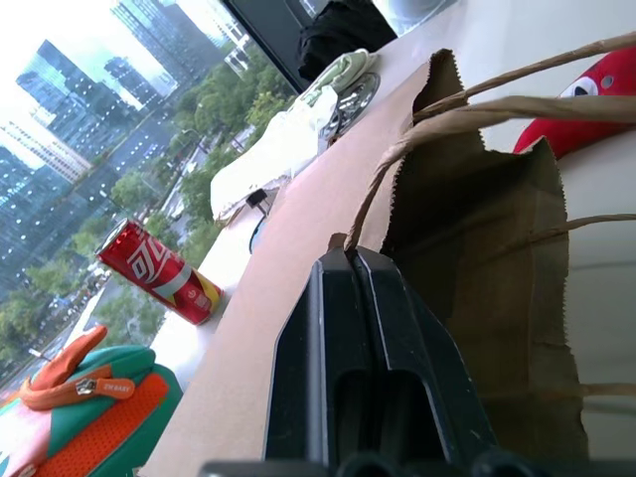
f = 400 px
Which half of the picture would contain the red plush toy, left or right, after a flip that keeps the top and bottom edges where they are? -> left
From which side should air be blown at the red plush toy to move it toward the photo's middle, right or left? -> right
